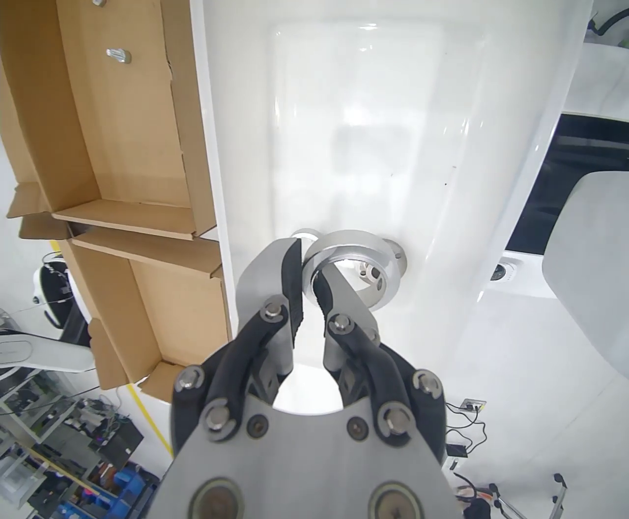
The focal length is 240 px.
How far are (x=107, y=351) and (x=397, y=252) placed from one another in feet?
2.036

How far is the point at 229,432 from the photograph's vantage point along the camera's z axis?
0.055m

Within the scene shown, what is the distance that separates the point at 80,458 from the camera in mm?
2534

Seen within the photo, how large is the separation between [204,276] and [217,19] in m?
0.237

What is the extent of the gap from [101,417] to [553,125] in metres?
4.531

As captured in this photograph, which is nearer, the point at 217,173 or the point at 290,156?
the point at 217,173

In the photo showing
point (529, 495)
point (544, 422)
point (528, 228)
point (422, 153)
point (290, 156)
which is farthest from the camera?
point (529, 495)

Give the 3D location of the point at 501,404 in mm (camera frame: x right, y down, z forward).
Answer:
(1127, 821, 1264)

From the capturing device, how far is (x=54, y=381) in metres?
2.722

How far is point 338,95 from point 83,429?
17.482 feet

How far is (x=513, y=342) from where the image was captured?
1.058 metres

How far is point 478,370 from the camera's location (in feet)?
3.813

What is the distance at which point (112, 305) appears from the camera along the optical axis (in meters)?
0.360

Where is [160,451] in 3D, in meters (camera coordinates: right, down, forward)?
(-1.983, 2.574, 2.989)

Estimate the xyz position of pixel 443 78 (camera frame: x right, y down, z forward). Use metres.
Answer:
(0.110, -0.146, 0.177)

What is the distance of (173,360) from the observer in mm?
467

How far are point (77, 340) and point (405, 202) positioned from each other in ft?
5.792

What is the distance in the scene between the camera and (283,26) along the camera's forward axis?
18.6cm

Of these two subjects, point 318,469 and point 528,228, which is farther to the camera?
point 528,228

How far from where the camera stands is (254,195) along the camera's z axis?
0.262 m

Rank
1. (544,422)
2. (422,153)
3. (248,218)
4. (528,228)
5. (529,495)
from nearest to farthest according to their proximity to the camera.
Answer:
(422,153) < (248,218) < (528,228) < (544,422) < (529,495)

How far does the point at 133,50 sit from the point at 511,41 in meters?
0.341
